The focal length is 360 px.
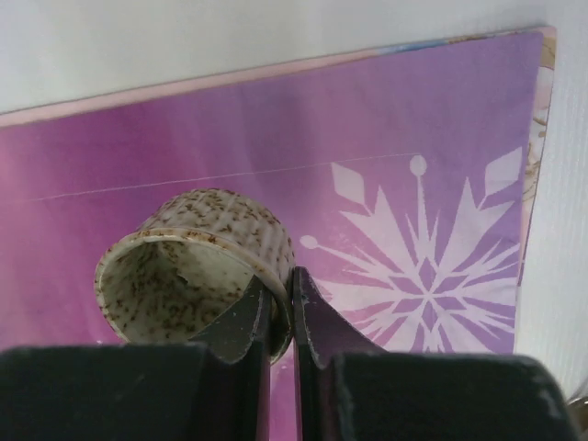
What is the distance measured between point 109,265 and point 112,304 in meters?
0.020

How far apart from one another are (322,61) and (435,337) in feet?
0.592

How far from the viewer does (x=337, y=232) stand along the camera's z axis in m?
0.211

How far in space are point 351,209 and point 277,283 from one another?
0.326 feet

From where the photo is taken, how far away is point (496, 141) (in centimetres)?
17.4

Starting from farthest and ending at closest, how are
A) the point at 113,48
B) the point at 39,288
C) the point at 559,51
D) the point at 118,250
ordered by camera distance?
the point at 39,288 > the point at 113,48 > the point at 559,51 > the point at 118,250

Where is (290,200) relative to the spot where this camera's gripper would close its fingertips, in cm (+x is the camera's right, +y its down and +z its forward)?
(0.2, -3.3, 5.8)

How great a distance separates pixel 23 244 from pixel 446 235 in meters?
0.288

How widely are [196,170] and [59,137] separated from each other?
0.087m

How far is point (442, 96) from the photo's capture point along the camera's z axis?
0.169 m

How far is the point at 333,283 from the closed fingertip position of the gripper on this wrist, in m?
0.085

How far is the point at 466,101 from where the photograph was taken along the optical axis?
0.552 feet

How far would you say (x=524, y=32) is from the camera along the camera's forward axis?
0.153m

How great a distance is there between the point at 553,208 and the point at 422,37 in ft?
0.365

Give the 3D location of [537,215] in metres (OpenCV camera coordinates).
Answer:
(0.129, -0.004, 0.188)

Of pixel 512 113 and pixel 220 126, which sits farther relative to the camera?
pixel 220 126

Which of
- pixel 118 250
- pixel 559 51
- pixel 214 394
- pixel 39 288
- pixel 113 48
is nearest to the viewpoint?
pixel 214 394

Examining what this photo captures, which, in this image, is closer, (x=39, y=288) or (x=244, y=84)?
(x=244, y=84)

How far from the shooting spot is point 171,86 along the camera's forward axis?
0.622 feet

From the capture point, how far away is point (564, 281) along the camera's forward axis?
203mm

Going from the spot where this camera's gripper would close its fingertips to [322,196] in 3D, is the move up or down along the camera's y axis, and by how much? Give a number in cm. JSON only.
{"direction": "up", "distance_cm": 3.6}

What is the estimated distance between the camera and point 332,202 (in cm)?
20.3

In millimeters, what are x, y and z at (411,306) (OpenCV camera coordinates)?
(73, 52, 224)

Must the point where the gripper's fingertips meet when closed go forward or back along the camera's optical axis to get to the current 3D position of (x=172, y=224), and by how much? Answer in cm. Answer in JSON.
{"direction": "back", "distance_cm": 3.4}

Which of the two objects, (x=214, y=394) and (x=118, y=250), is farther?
(x=118, y=250)

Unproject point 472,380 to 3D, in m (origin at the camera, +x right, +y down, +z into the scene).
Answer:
(0.016, 0.014, 0.033)

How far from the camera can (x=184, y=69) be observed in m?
0.184
